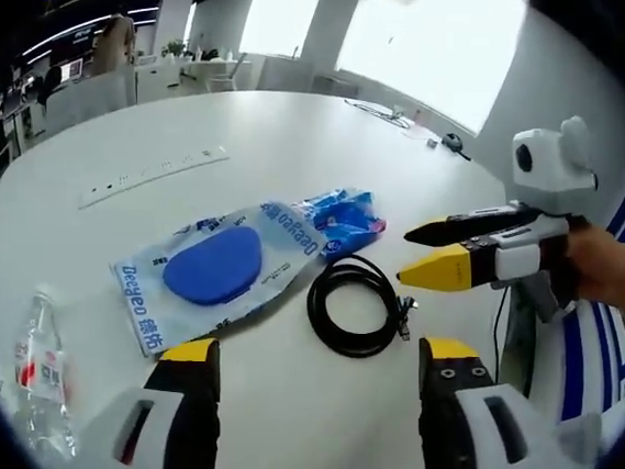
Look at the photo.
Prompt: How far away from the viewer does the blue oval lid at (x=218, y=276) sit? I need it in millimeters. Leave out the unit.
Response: 205

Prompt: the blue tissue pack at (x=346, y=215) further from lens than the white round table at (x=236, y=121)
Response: no

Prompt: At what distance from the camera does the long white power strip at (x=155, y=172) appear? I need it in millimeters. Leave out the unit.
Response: 320

